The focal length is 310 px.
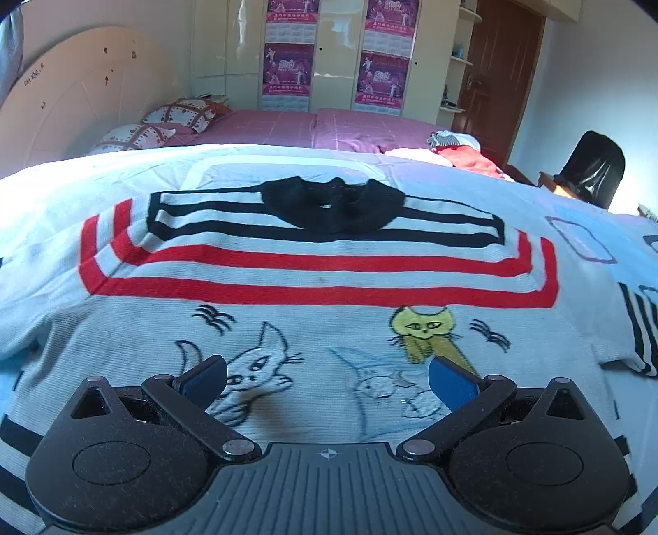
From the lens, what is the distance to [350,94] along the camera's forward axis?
2130 mm

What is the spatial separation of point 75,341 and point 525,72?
3.870 meters

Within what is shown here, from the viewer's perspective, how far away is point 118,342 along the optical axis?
0.161 metres

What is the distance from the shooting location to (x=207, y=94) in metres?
1.981

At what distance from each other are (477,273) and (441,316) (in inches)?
2.71

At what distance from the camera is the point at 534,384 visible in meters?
0.167

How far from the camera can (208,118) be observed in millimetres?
1386

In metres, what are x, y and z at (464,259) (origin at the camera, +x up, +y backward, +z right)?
(0.028, -0.260, 0.121)

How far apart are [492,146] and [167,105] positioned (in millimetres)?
3204

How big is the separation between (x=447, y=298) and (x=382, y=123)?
1.678 m

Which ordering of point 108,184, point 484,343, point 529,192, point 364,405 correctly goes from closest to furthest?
point 364,405 < point 484,343 < point 108,184 < point 529,192

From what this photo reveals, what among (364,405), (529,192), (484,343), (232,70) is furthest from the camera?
(232,70)

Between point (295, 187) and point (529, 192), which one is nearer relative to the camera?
point (295, 187)

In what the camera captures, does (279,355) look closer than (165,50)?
Yes

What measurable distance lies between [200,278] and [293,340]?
0.284ft

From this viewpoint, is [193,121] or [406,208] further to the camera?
[193,121]

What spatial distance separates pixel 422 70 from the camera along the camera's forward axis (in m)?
1.976

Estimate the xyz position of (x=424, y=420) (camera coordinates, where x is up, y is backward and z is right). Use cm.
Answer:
(-7.0, -15.0, 5.1)

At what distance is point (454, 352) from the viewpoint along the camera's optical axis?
18.6cm

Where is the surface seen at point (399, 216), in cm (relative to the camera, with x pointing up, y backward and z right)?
(7.5, -30.2, 7.0)

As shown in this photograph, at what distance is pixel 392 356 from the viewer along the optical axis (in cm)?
18.3

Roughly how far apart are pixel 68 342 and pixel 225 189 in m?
0.224

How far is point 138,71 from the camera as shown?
43.64 inches
